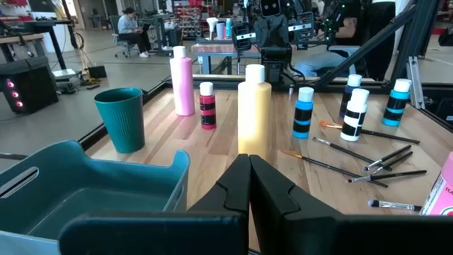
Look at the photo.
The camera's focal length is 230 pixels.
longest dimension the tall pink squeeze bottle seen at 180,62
Probably 16.6cm.
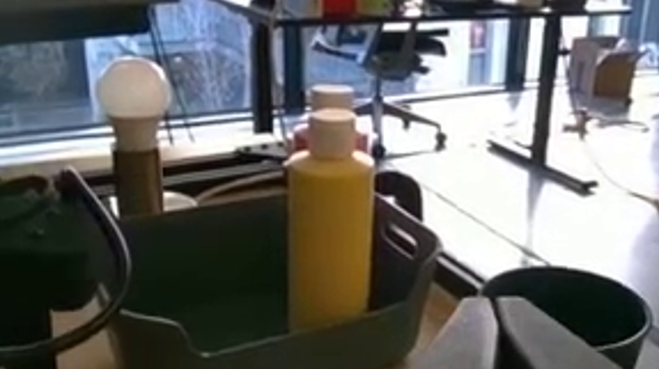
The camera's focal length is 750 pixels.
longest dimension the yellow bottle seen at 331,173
Probably 13.2cm.
